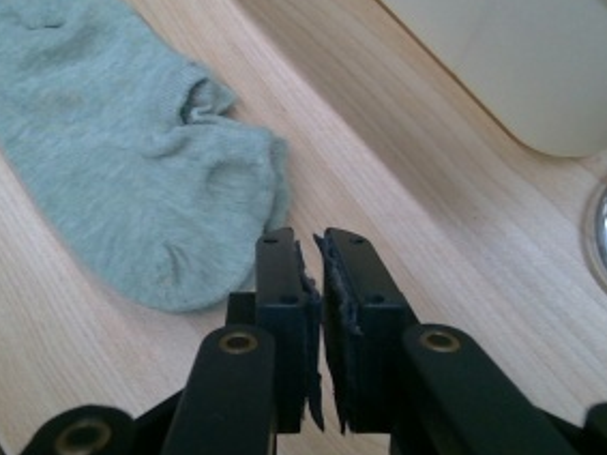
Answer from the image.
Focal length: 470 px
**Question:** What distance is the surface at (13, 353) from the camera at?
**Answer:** Roughly 0.168 m from the viewpoint.

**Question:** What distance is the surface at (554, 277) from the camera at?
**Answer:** Roughly 0.172 m from the viewpoint.

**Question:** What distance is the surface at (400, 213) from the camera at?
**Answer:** Roughly 0.177 m from the viewpoint.

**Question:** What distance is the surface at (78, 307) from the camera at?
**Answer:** Roughly 0.171 m from the viewpoint.

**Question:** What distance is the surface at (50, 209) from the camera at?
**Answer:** Roughly 0.171 m from the viewpoint.

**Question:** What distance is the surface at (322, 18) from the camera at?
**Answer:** Roughly 0.193 m from the viewpoint.

